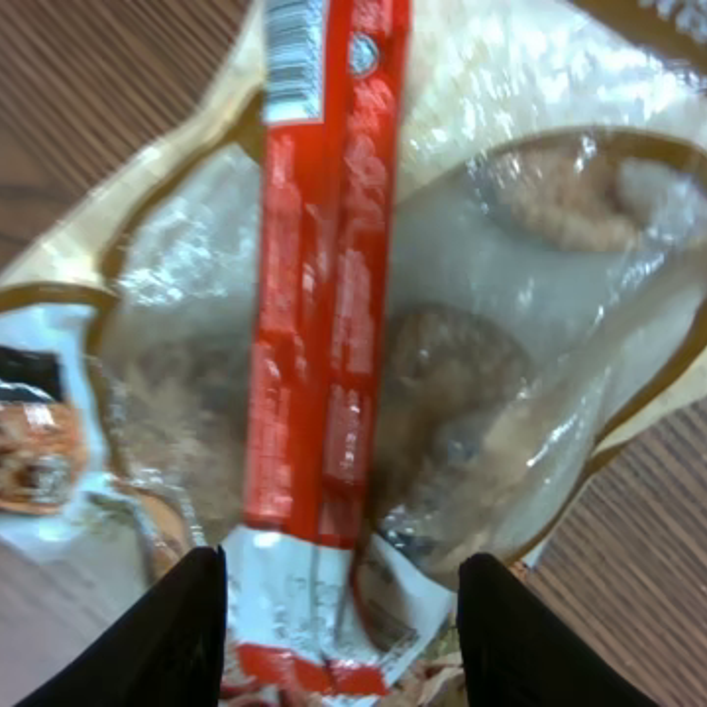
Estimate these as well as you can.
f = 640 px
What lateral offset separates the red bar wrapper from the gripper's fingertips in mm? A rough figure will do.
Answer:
Left 7mm.
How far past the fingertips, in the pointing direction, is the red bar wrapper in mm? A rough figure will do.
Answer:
Around 7mm.
